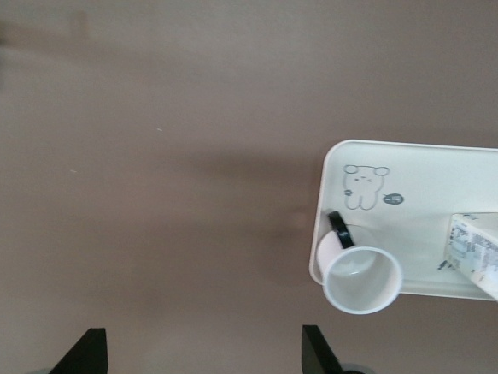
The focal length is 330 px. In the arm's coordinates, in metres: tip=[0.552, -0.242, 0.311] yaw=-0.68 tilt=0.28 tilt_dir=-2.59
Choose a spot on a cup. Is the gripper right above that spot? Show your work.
Cup: at (362, 276)
Spot straight below the gripper: (240, 176)
Gap right in the image ≈ 0.180 m
Gap up in the image ≈ -0.148 m
Image right, in the arm's axes = (cos(yaw), sin(yaw)) = (cos(-0.68), sin(-0.68)) = (0.778, -0.629)
Image up, in the arm's axes = (-sin(yaw), cos(yaw)) = (0.629, 0.778)
Move = gap right × image right + gap up × image up = 0.180 × (0.778, -0.629) + (-0.148) × (0.629, 0.778) = (0.047, -0.228) m
New position = tip + move = (0.552, -0.242) + (0.047, -0.228) = (0.599, -0.470) m
Distance to move = √(0.047² + (-0.228)²) = 0.233 m
Lined up (within 0.02 m)? 0.233 ≥ 0.02, so no
